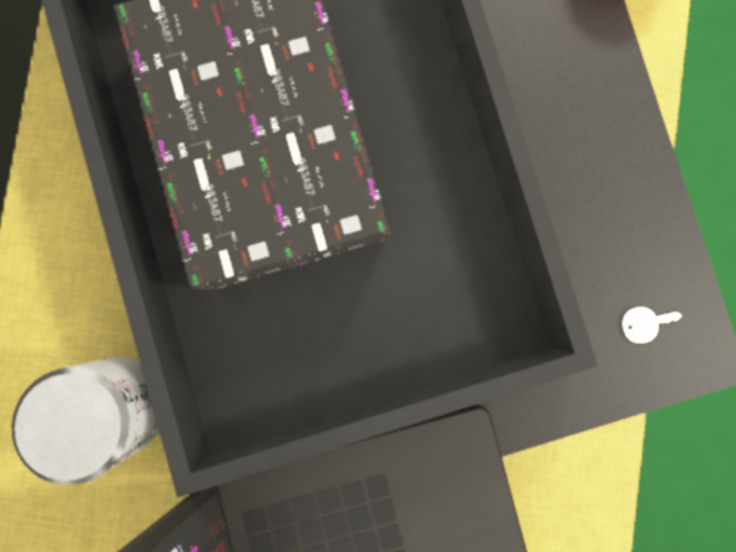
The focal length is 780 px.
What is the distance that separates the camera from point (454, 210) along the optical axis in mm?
617

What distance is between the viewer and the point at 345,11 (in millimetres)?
622

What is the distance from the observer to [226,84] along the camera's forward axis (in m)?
0.534

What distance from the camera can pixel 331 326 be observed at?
0.613 meters

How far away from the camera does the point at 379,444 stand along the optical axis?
601 mm

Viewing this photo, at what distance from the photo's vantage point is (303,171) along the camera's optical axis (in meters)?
0.532

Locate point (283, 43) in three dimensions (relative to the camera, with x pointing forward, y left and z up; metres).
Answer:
(0.535, 0.059, 0.162)

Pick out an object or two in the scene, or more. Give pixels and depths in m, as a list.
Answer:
- can [83, 419]: 0.504 m
- box [251, 123]: 0.533 m
- key [643, 323]: 0.614 m

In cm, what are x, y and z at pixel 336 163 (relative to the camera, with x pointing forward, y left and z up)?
(53.2, 2.2, 7.8)

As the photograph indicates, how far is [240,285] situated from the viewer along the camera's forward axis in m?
0.614

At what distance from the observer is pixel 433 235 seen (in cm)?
61.6
